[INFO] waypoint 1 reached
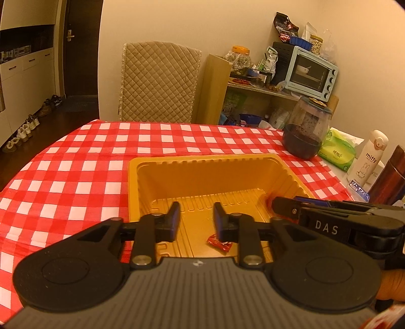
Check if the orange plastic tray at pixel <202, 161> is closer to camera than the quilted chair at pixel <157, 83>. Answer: Yes.
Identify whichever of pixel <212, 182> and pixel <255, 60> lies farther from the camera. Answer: Pixel <255, 60>.
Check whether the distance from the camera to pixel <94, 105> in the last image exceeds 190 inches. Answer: No.
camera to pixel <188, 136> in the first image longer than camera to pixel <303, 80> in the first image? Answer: No.
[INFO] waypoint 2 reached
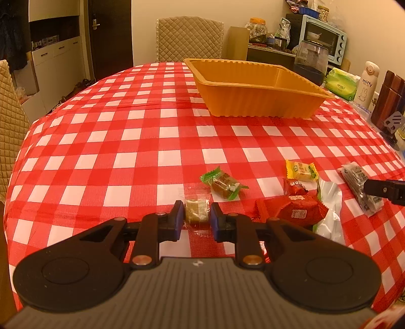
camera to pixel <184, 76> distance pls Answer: Approx. 19 inches.
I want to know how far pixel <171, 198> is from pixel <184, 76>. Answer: Approx. 16 inches.
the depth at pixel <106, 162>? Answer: Approx. 8 inches.
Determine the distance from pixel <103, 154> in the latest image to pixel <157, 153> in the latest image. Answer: Approx. 3 inches.
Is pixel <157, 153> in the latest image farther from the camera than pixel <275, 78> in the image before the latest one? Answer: No.
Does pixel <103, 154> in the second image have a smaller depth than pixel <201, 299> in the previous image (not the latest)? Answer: No.
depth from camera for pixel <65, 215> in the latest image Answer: Approx. 6 inches.
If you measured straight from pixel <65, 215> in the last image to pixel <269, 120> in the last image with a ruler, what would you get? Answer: Approx. 13 inches.
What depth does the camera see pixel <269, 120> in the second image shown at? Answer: Approx. 12 inches.
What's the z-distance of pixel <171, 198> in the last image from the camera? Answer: Approx. 7 inches.
